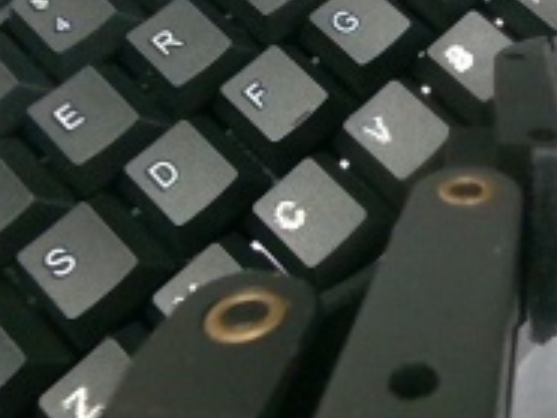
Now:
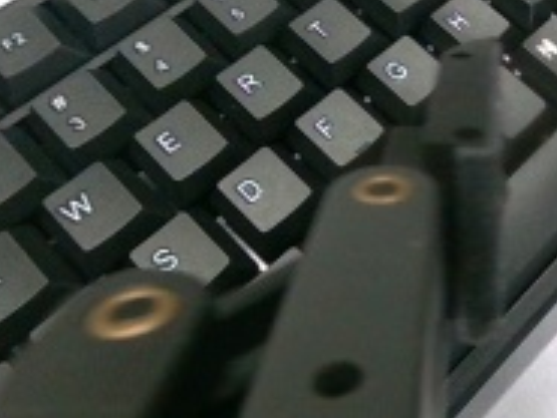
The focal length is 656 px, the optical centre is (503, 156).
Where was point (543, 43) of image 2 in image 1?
out of view
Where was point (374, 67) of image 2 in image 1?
[319, 18]
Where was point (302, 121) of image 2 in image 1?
[229, 87]
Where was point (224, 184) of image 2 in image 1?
[132, 168]
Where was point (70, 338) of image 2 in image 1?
on the gripper
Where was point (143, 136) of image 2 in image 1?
[37, 111]
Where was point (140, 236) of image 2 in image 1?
[35, 232]
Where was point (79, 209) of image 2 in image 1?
out of view
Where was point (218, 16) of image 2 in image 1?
out of view
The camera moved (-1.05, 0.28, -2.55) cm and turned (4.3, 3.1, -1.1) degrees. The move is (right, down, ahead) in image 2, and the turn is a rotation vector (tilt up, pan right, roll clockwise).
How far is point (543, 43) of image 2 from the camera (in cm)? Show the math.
Match in image 1: out of view, so can't triangulate
Estimated depth: about 14.4 cm
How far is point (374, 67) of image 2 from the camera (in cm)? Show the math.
Match in image 1: (319, 18)
Lens distortion: small
With the camera's turn undone = (319, 18) rotated by (-4.3, -3.1, 1.1) degrees = (285, 63)
Parallax in x = 285 - 374 = -89 px
Pixels from centre = 285 - 503 = -218 px
Depth = (focal length * move right - pixels from centre * move ahead) / parallax = (656 * (-1.05) - (-218) * (-2.55)) / (-89) = (-688.8 - 555.9) / (-89) = -1244.7 / (-89) = 14.0 cm
